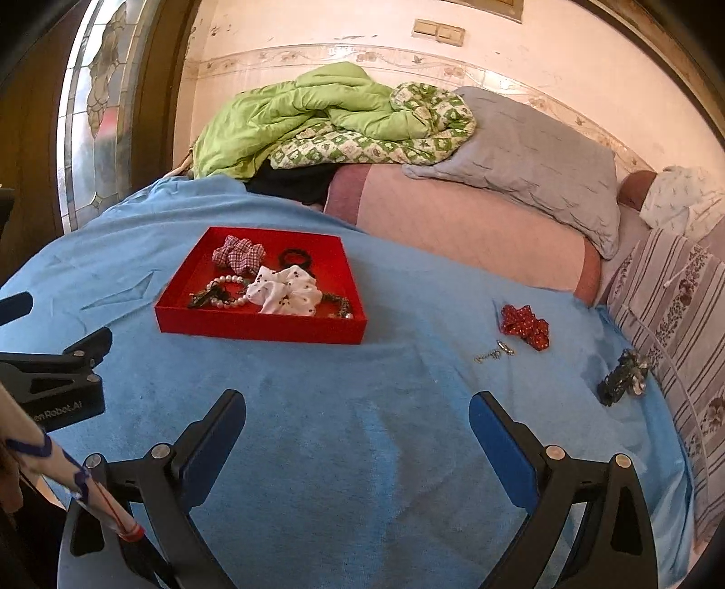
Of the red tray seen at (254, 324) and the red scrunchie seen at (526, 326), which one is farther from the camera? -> red scrunchie
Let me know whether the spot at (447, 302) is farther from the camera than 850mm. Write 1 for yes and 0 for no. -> 0
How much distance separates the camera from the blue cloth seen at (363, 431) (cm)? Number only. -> 22
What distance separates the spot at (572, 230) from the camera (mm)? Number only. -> 572
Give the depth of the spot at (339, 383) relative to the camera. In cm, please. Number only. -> 26
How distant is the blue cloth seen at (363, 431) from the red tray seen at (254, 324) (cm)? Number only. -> 15
